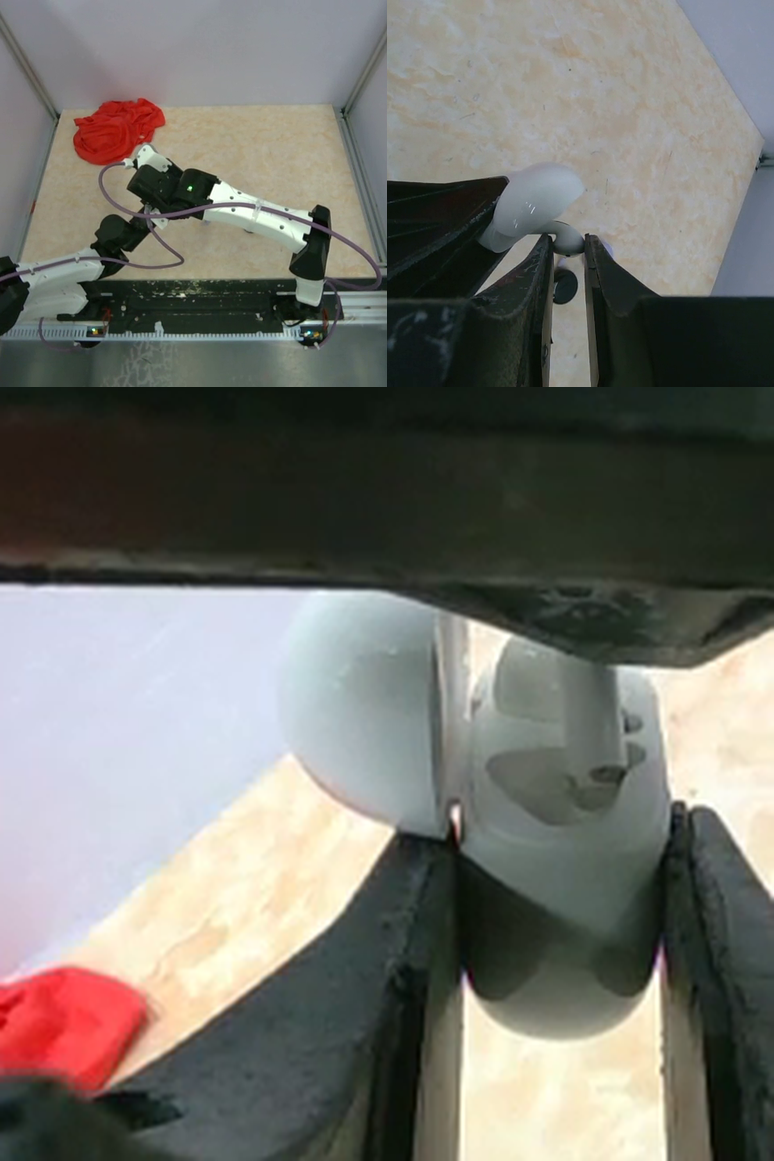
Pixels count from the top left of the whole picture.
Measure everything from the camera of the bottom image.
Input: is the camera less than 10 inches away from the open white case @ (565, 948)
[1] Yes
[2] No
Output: 1
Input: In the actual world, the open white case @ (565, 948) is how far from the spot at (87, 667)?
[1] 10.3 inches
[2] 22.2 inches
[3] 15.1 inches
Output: 2
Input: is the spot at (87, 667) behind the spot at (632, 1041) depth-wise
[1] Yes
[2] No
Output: 1
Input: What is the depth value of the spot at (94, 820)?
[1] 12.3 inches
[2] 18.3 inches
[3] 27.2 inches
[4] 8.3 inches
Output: 3
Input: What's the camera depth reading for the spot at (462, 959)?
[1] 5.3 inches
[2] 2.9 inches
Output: 1
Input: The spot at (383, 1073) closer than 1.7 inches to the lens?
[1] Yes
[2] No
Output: 2
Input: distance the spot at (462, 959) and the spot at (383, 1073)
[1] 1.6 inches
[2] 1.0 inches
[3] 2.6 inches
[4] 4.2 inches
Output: 1
